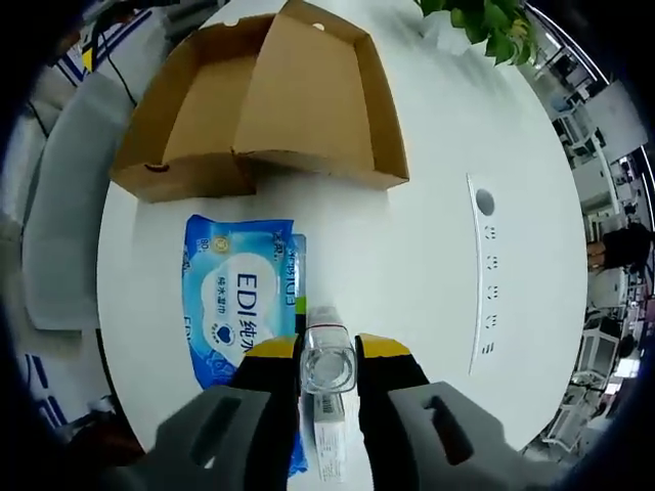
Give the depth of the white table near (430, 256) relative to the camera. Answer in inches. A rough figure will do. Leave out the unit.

9

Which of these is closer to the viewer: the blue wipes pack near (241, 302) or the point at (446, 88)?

blue wipes pack near (241, 302)

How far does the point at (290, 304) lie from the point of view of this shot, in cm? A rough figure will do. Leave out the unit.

17

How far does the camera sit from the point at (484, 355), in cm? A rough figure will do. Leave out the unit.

22

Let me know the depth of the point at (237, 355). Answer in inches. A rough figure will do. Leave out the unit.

6

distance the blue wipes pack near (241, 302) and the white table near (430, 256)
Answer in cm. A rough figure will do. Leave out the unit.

21

